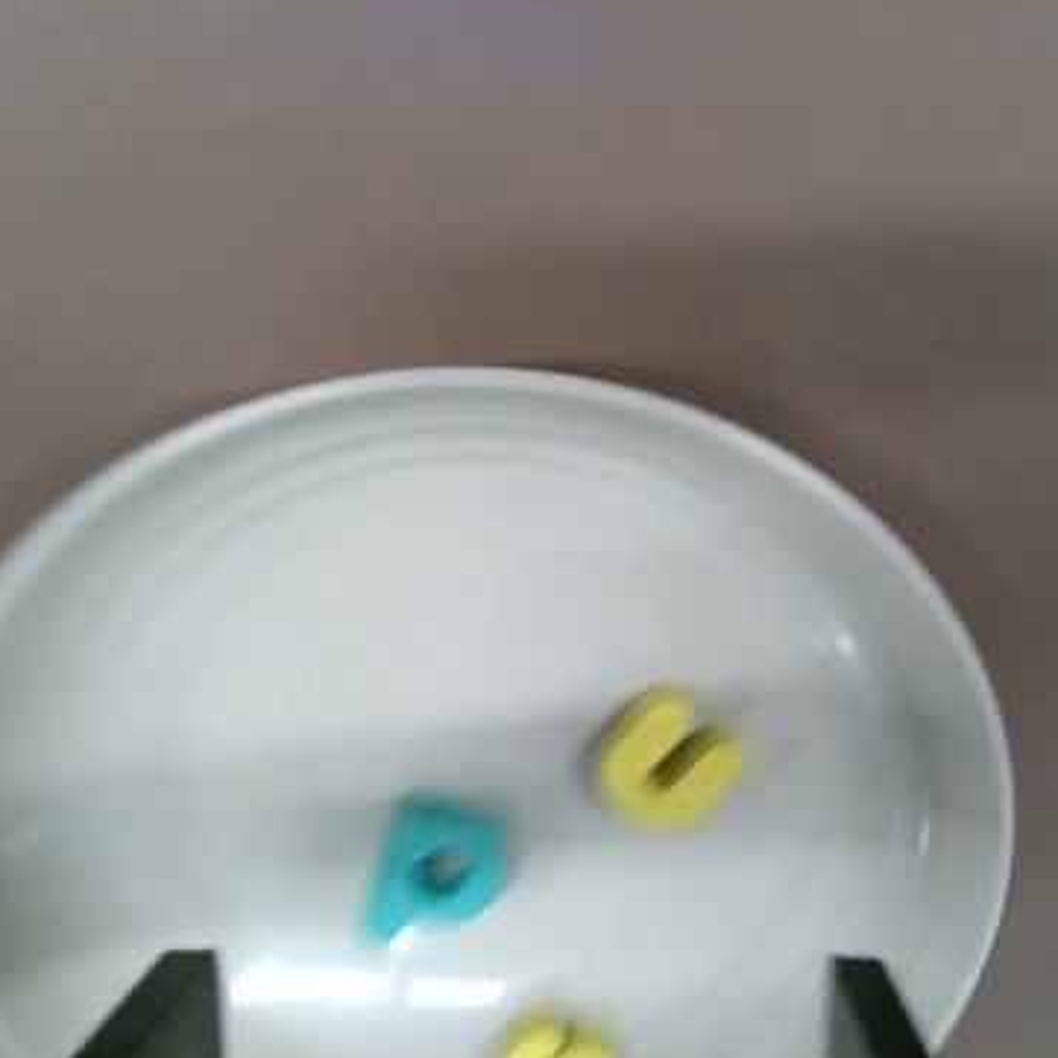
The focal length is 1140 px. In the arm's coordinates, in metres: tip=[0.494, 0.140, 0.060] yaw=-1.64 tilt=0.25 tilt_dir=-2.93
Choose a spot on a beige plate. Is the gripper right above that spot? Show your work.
Beige plate: at (189, 663)
Spot straight below the gripper: (526, 773)
Gap right in the image ≈ -0.061 m
Gap up in the image ≈ 0.027 m
Image right, in the arm's axes = (cos(yaw), sin(yaw)) = (cos(-1.64), sin(-1.64)) = (-0.069, -0.998)
Image up, in the arm's axes = (-sin(yaw), cos(yaw)) = (0.998, -0.069)
Move = gap right * image right + gap up * image up = -0.061 * (-0.069, -0.998) + 0.027 * (0.998, -0.069) = (0.031, 0.059) m
New position = tip + move = (0.494, 0.140) + (0.031, 0.059) = (0.525, 0.199) m
Distance to move = sqrt(0.031^2 + 0.059^2) = 0.067 m
Lined up (within 0.02 m)? 0.067 >= 0.02, so no
